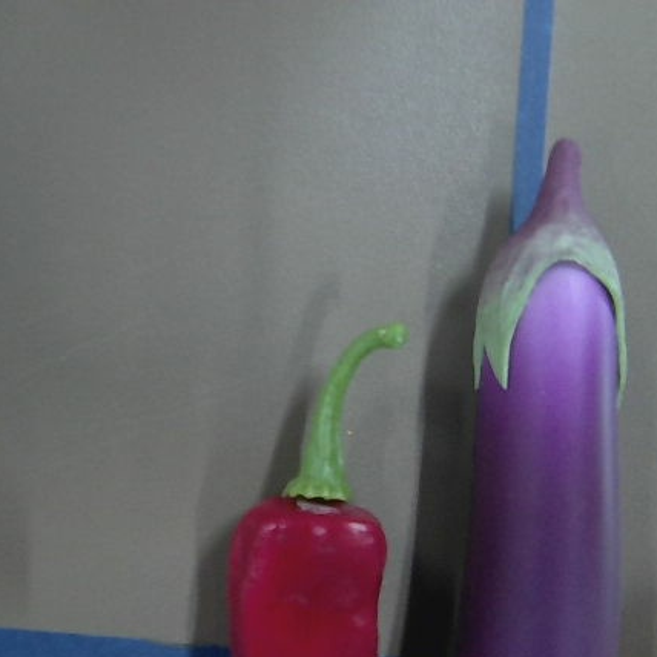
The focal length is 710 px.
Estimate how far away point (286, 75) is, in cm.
21.5
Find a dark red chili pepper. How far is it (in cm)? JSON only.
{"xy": [307, 551], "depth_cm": 17.7}
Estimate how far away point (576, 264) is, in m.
0.19
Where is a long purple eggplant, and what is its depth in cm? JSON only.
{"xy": [539, 605], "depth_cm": 17.9}
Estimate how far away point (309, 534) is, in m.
0.18
